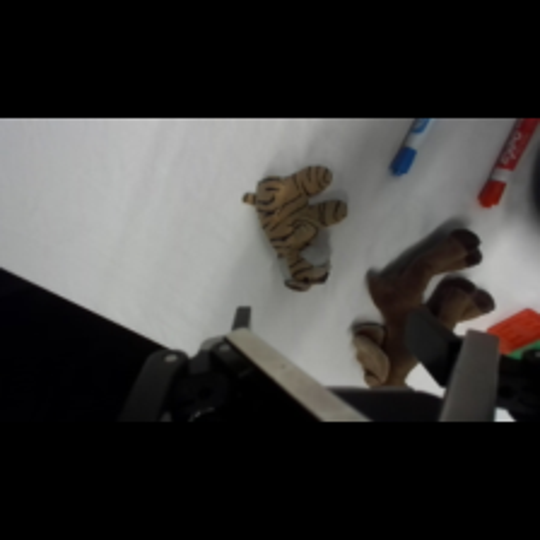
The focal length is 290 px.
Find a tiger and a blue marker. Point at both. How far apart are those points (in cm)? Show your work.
Tiger: pixel (288, 218), depth ~ 31.8 cm
Blue marker: pixel (406, 157), depth ~ 31.6 cm
Difference in the image plane ~ 14.3 cm
Depth difference = 31.8 - 31.6 = 0.2 cm
Distance = sqrt(difference in the image plane**2 + depth difference**2) = sqrt(14.3**2 + 0.2**2) = 14.3 cm
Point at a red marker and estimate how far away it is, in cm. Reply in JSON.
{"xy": [492, 194], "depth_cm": 31.6}
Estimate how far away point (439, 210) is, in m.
0.340
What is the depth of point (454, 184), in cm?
33.1
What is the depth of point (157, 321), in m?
0.424
